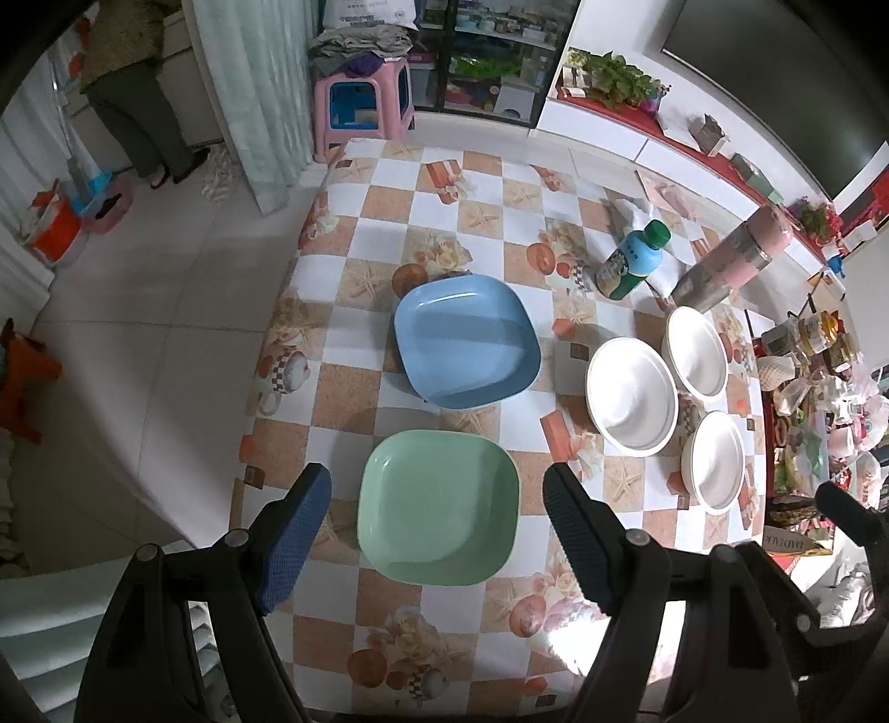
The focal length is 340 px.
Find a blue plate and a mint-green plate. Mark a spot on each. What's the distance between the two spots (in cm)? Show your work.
Blue plate: at (464, 332), depth ≈ 36.4 cm
Mint-green plate: at (439, 495), depth ≈ 30.5 cm
Gap in the image plane ≈ 16.1 cm
Depth gap = 36.4 - 30.5 = 5.9 cm
Total distance = √(gap in the image plane² + depth gap²) = √(16.1² + 5.9²) = 17.1 cm
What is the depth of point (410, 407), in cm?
33.7
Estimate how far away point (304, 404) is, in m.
0.320
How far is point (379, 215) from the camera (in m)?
0.397
